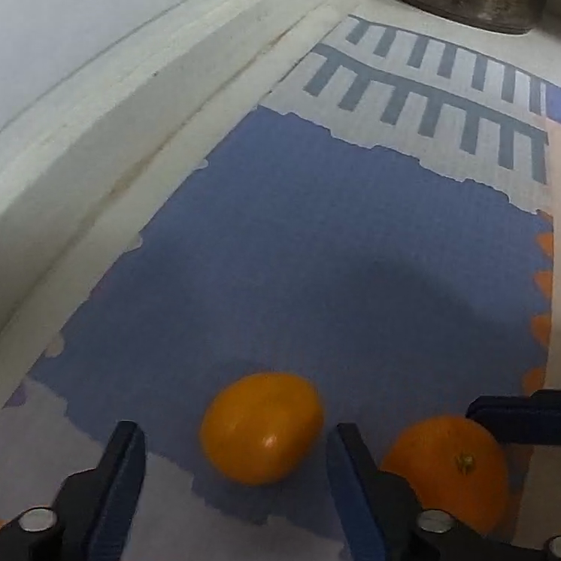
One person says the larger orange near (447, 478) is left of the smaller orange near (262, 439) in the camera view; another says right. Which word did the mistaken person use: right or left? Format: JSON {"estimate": "left"}
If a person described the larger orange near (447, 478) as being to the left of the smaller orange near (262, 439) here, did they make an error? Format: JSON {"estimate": "yes"}
